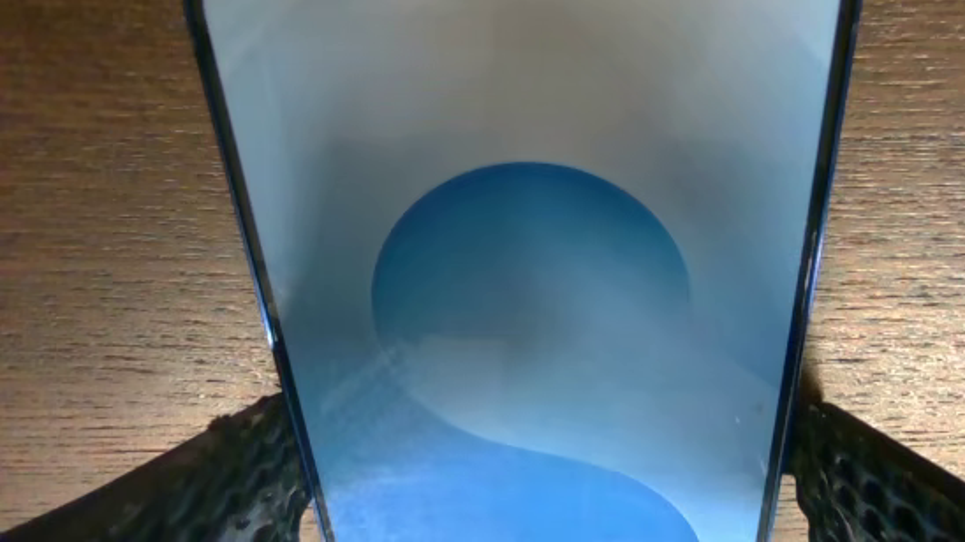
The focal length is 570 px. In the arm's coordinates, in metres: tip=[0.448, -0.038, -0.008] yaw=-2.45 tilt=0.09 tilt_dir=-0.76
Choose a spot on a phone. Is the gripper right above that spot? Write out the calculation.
Phone: pixel (525, 94)
Spot straight below the gripper: (558, 428)
Gap right in the image ≈ -0.005 m
Gap up in the image ≈ 0.056 m
Image right, in the arm's axes = (cos(yaw), sin(yaw)) = (cos(-2.45), sin(-2.45)) = (-0.770, -0.638)
Image up, in the arm's axes = (-sin(yaw), cos(yaw)) = (0.638, -0.770)
Move = gap right · image right + gap up · image up = -0.005 · (-0.770, -0.638) + 0.056 · (0.638, -0.770) = (0.040, -0.040) m
New position = tip + move = (0.448, -0.038) + (0.040, -0.040) = (0.488, -0.078) m
Distance to move = √(0.040² + (-0.040)²) = 0.057 m
Lined up (within 0.02 m)? 0.057 ≥ 0.02, so no
